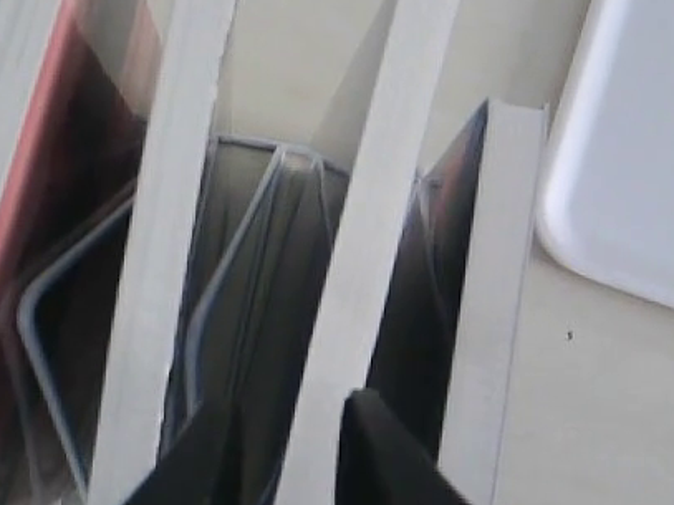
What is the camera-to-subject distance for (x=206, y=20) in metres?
0.158

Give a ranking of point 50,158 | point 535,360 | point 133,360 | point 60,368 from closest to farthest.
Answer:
point 133,360 < point 50,158 < point 60,368 < point 535,360

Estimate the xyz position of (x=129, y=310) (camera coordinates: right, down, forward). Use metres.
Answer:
(-0.038, 0.011, 0.148)

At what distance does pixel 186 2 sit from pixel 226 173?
0.667 ft

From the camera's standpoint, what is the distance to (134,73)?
0.745 feet

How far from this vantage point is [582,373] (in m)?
0.360

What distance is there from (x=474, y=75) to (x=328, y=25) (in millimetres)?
72

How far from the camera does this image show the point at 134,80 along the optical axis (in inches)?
9.00

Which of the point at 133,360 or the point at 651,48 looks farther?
the point at 651,48

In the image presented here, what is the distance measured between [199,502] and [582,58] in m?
0.338

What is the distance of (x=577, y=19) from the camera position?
0.388 meters

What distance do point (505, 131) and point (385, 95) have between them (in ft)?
0.079

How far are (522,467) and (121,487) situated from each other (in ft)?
0.803

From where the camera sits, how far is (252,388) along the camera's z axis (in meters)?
0.335

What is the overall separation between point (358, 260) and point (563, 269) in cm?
23.4

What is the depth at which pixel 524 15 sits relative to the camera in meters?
0.388

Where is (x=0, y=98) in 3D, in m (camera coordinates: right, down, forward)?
(-0.063, -0.029, 0.150)

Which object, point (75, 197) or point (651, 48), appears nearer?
point (75, 197)

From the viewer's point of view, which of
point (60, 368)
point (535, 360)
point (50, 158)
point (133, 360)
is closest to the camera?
point (133, 360)

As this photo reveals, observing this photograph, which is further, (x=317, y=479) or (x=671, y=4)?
(x=671, y=4)

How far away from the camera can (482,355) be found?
0.150 meters

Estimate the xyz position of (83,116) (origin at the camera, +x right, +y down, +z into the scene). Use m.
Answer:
(-0.059, -0.032, 0.187)

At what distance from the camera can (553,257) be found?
365 mm
